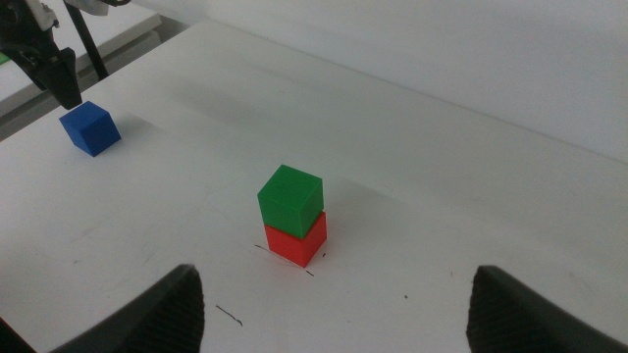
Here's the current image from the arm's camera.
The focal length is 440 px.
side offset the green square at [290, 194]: 0.031 meters left.
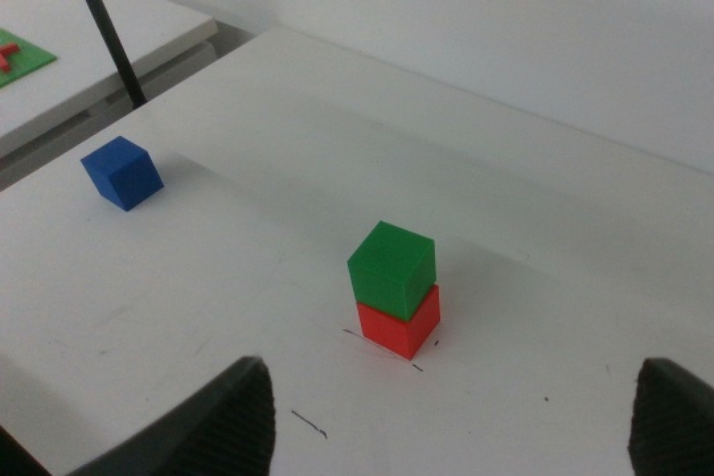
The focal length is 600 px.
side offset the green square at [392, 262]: 0.031 meters left.
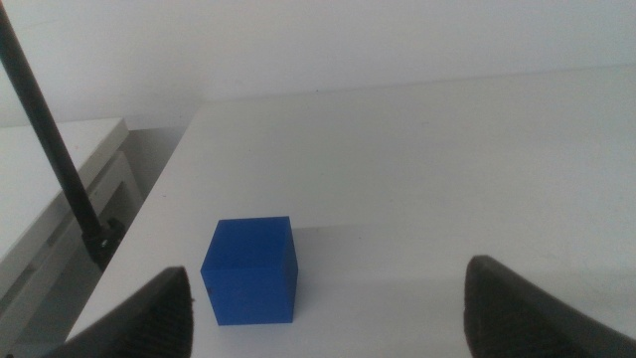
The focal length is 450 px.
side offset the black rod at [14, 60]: 0.248 meters left.
